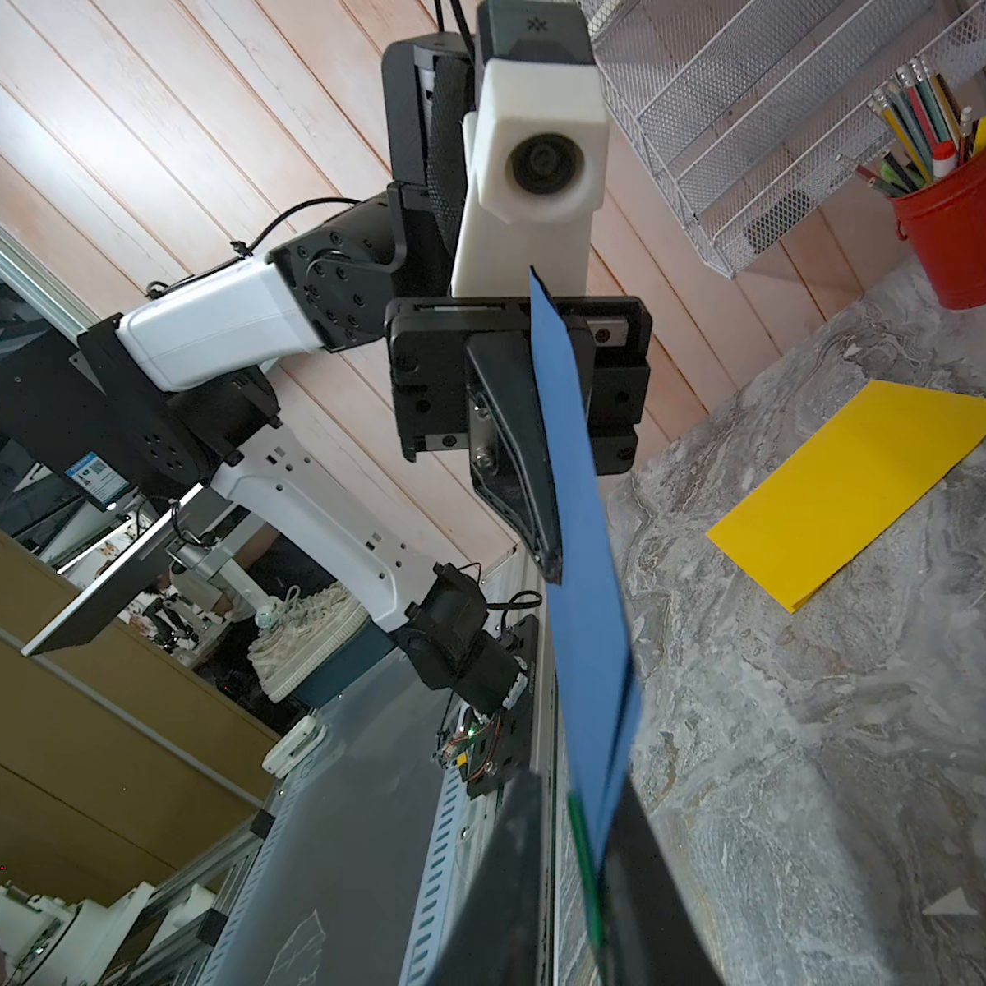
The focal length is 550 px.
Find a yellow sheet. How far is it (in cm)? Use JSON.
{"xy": [904, 433], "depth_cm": 47.0}
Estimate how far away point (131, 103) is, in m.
0.653
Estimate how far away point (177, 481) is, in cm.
40.7
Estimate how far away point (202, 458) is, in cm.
40.6
